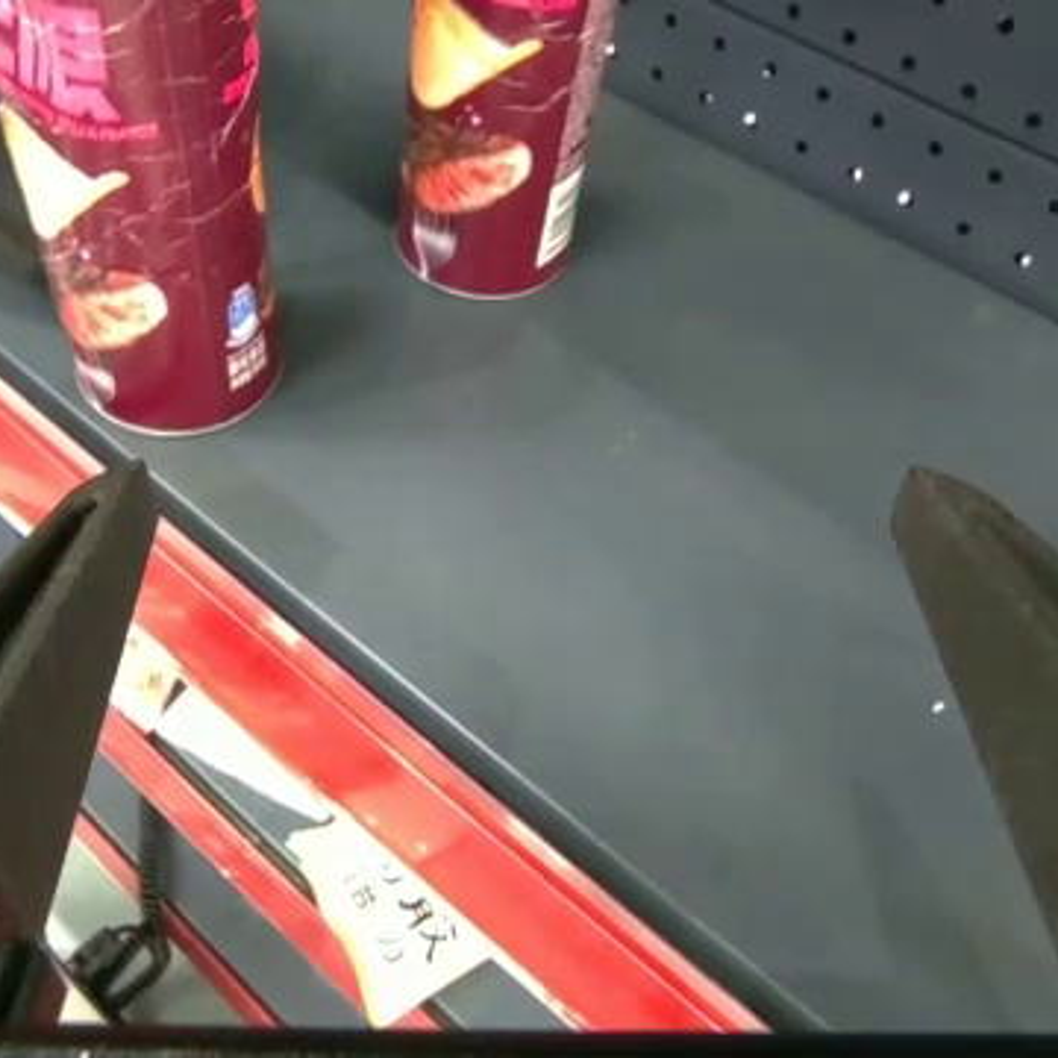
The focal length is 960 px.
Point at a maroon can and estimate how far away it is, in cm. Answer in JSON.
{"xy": [127, 74], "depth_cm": 20.2}
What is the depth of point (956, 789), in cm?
24.7
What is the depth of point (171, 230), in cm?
23.7
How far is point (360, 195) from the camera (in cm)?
37.3
